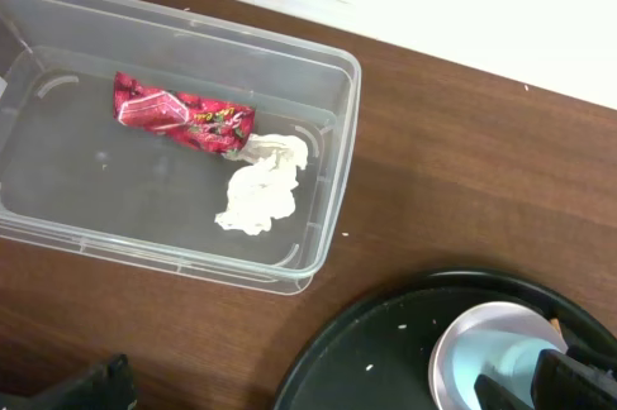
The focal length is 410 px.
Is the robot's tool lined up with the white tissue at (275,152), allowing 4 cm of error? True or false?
False
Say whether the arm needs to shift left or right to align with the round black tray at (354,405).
right
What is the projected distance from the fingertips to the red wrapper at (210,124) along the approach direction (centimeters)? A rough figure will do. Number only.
31
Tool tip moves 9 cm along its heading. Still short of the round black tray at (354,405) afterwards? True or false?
True
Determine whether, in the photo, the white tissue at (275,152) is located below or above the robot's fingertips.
Above
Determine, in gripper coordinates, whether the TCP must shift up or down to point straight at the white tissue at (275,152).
down
